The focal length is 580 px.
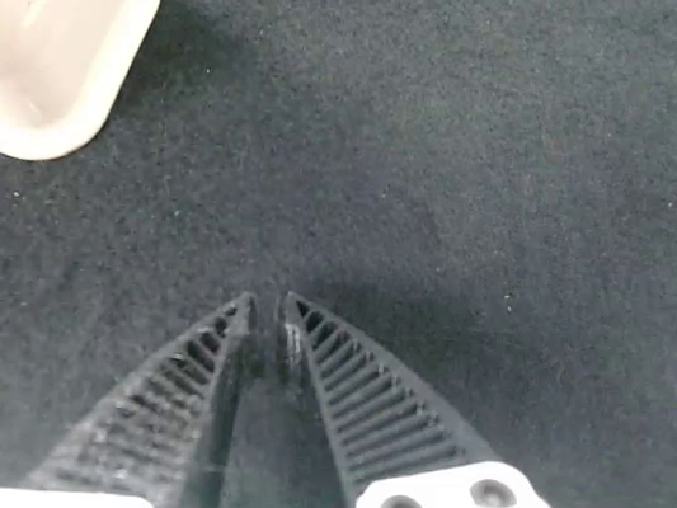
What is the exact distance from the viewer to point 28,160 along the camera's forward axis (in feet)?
0.453

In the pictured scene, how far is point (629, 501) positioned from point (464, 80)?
0.110 m

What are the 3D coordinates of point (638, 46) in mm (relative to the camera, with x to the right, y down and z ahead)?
(84, -58, 165)

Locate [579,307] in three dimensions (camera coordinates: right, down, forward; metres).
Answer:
(0.059, 0.013, 0.146)

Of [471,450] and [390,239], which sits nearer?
[471,450]

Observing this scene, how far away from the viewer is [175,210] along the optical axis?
5.52 inches

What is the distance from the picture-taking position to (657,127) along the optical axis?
16.0cm

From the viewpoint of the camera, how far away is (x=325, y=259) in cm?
14.2

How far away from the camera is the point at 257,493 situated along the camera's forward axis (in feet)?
0.417

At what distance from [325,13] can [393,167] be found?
47 millimetres

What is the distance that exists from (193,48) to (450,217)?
8.0cm

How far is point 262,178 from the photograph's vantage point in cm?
14.5

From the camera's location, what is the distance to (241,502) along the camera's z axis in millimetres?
127

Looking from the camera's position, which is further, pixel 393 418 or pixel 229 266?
pixel 229 266

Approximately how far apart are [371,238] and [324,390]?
0.052 meters

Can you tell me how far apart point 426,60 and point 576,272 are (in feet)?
0.222

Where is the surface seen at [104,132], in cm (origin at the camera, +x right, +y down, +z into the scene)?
(-5.9, -3.0, 14.2)

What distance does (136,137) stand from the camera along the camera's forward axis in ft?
0.468

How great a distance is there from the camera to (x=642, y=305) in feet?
0.486

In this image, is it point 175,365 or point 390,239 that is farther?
point 390,239
